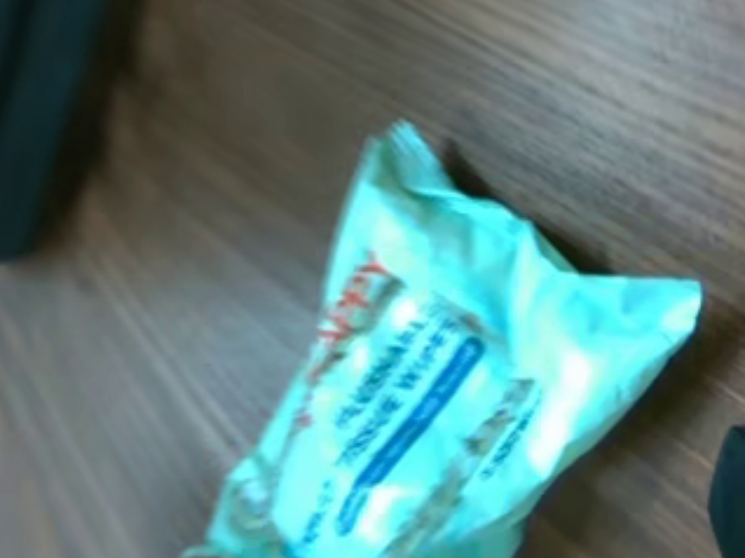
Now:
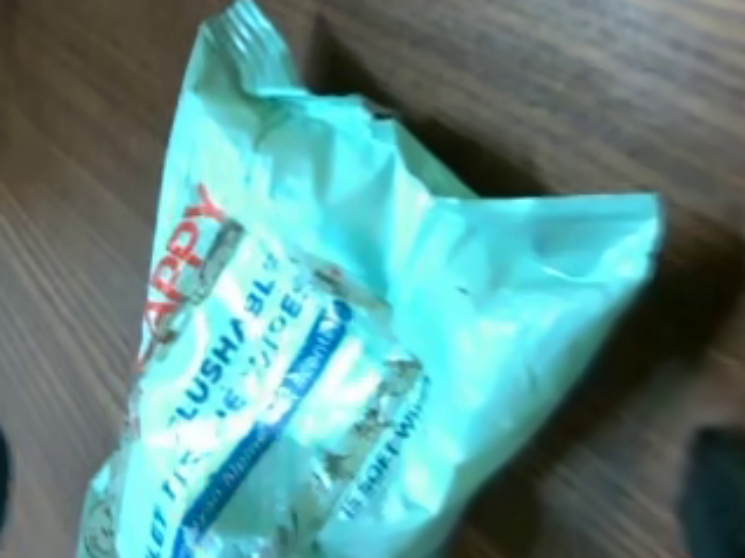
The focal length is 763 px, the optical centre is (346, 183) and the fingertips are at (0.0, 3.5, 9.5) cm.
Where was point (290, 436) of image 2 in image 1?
[437, 427]
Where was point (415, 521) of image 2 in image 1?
[531, 483]
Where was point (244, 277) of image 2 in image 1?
[402, 318]
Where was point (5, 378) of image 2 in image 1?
[86, 404]
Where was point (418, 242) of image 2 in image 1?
[536, 301]
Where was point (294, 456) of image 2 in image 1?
[441, 439]
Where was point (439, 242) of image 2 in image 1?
[553, 301]
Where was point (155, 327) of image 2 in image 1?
[330, 349]
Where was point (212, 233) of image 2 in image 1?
[379, 285]
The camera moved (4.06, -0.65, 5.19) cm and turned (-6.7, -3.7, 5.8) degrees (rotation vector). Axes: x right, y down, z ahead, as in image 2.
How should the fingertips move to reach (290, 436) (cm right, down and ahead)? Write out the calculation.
Same point in image 1: (437, 427)
Lens distortion: small
With the camera's turn undone = (437, 427) rotated by (6.7, 3.7, -5.8) degrees = (503, 321)
Shift in x = 503 - 290 = 213 px
Pixels from centre = 503 - 346 = 157 px
Depth = (focal length · move right - pixels from centre · move ahead) / shift = (763 · 4.06 - 157 · 5.19) / 213 = (3097.78 - 814.83) / 213 = 2282.95 / 213 = 10.7 cm
Right of the camera = (x - centre x) · depth / focal length = (290 - 346) · 10.7 / 763 = -0.8 cm
Down from the camera = (y - centre y) · depth / focal length = (436 - 183) · 10.7 / 763 = 3.5 cm
Offset = (right, down, depth) - fingertips = (-0.8, 3.5, 10.7) - (0.0, 3.5, 9.5) = (-0.8, 0.0, 1.2) cm
Between the fingers? maybe
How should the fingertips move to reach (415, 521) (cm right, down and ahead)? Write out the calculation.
Same point in image 1: (531, 483)
Lens distortion: small
With the camera's turn undone = (531, 483) rotated by (6.7, 3.7, -5.8) degrees = (601, 367)
Shift in x = 601 - 415 = 186 px
Pixels from centre = 601 - 346 = 255 px
Depth = (focal length · move right - pixels from centre · move ahead) / shift = (763 · 4.06 - 255 · 5.19) / 186 = (3097.78 - 1323.45) / 186 = 1774.33 / 186 = 9.5 cm
Right of the camera = (x - centre x) · depth / focal length = (415 - 346) · 9.5 / 763 = 0.9 cm
Down from the camera = (y - centre y) · depth / focal length = (521 - 183) · 9.5 / 763 = 4.2 cm
Offset = (right, down, depth) - fingertips = (0.9, 4.2, 9.5) - (0.0, 3.5, 9.5) = (0.9, 0.7, 0.0) cm
Between the fingers? yes
